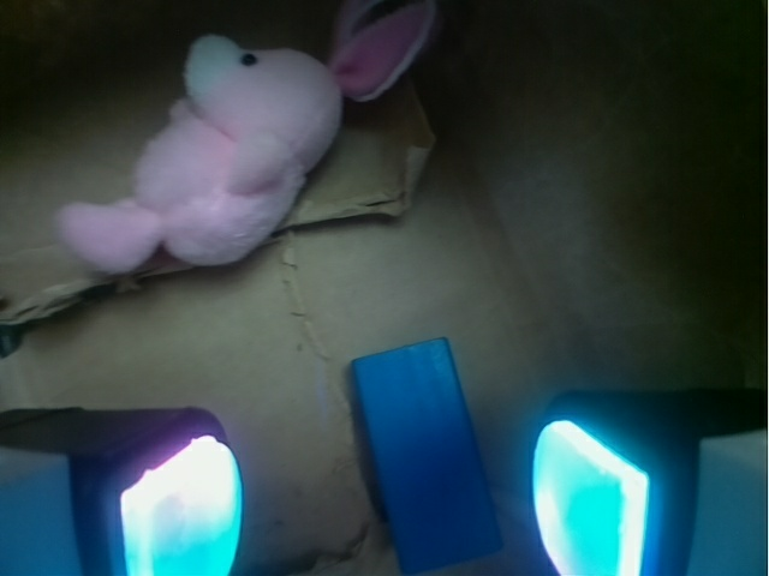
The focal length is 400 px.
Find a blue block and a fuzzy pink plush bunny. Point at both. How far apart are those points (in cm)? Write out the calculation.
Blue block: at (424, 451), depth ≈ 11.6 cm
Fuzzy pink plush bunny: at (230, 156), depth ≈ 9.7 cm
Difference across the image ≈ 9.6 cm
Depth difference = 11.6 − 9.7 = 1.9 cm
Straight-line distance = √(difference across the image² + depth difference²) = √(9.6² + 1.9²) = 9.8 cm
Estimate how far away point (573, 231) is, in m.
0.114
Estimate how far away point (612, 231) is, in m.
0.104
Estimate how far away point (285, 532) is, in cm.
12.8
